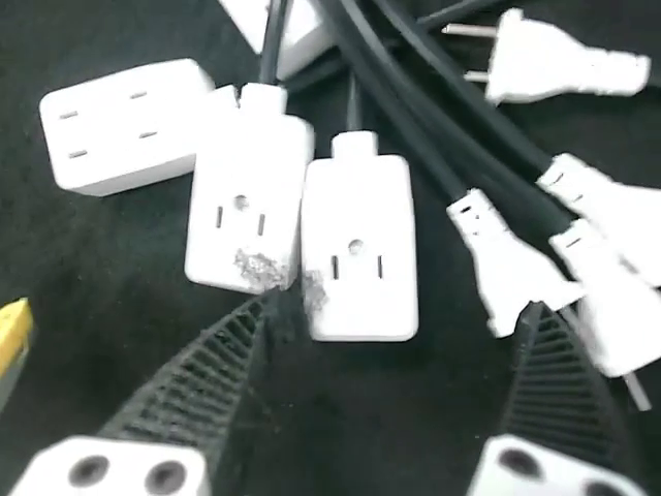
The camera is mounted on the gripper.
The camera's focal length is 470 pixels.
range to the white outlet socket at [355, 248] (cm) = 12.3
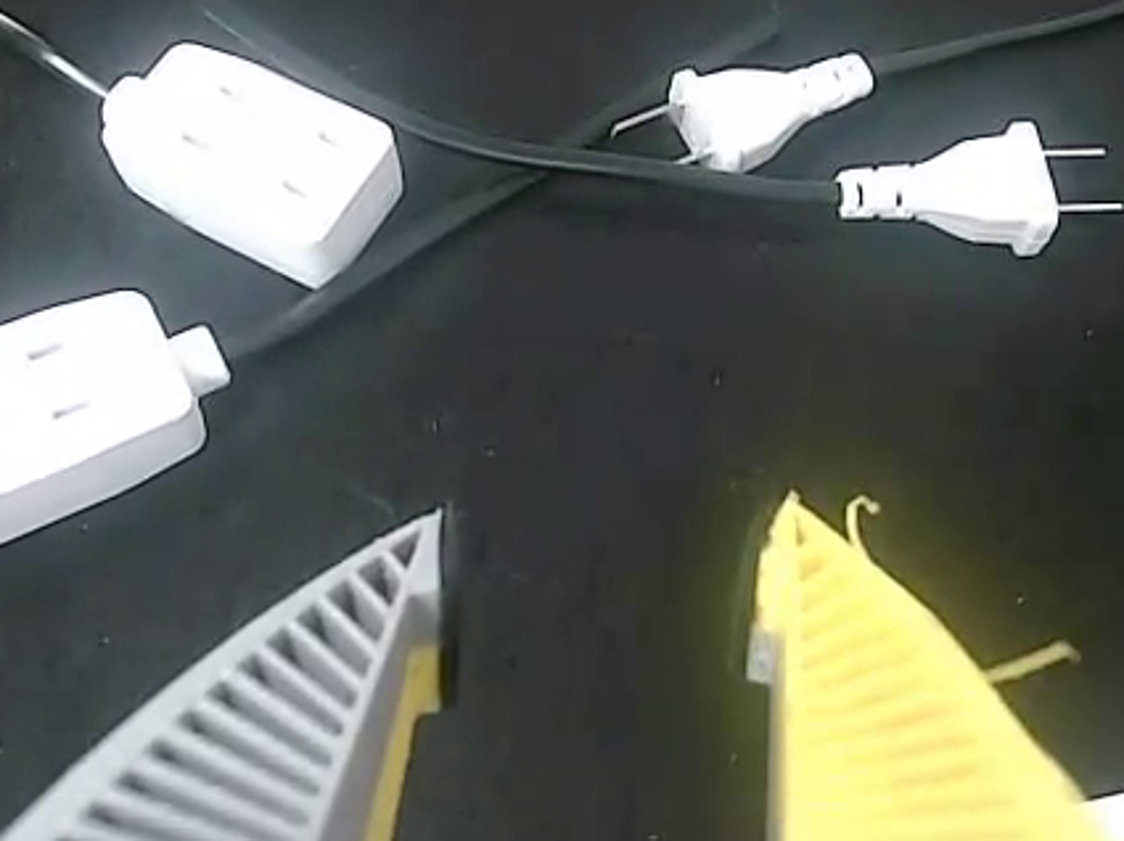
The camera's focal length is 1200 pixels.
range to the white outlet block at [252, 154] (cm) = 21.5
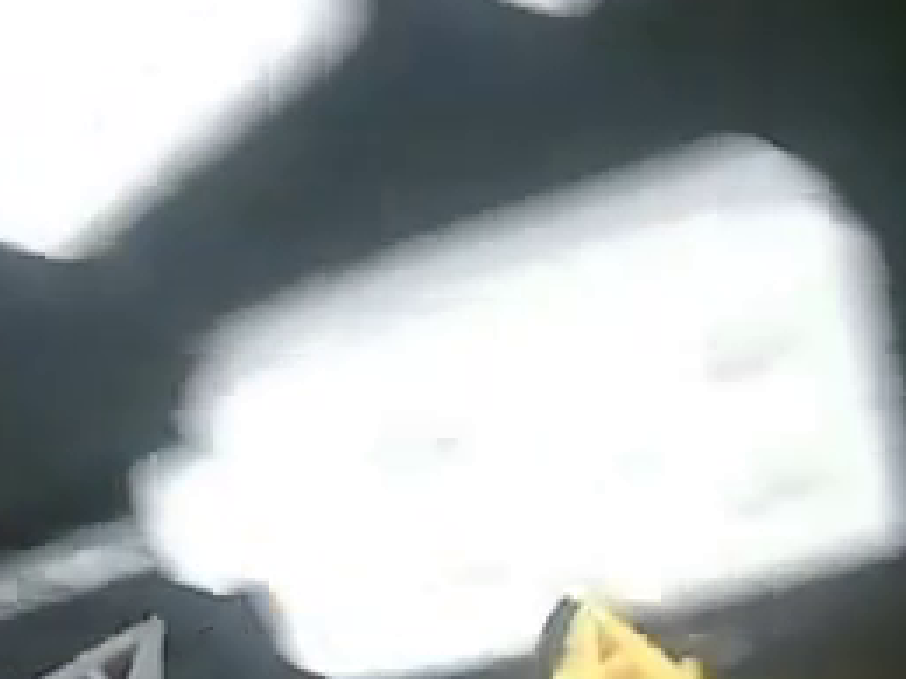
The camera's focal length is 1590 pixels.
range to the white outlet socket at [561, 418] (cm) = 13.7
